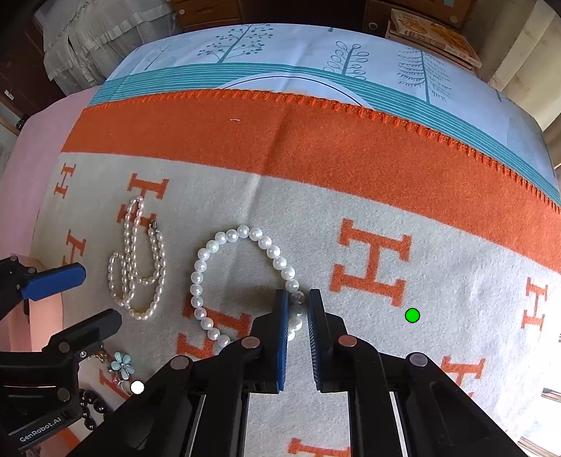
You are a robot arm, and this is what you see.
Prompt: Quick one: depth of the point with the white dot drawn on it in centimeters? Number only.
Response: 12.2

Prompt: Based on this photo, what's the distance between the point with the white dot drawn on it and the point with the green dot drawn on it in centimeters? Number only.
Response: 20.6

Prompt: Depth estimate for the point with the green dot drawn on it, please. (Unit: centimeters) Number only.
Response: 11.5

